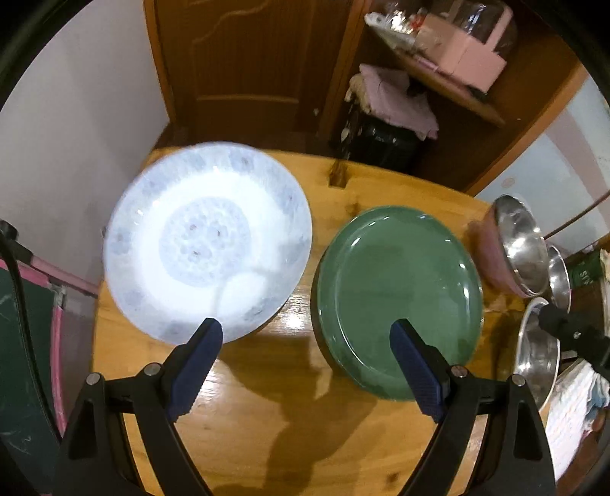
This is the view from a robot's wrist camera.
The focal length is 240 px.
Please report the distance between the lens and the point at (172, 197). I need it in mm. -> 192 mm
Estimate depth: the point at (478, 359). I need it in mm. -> 189 mm
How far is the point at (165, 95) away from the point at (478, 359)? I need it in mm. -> 1470 mm
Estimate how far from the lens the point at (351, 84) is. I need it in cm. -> 78.7 cm
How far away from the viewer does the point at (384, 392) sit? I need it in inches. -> 6.1 in
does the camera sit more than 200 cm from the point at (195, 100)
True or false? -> false
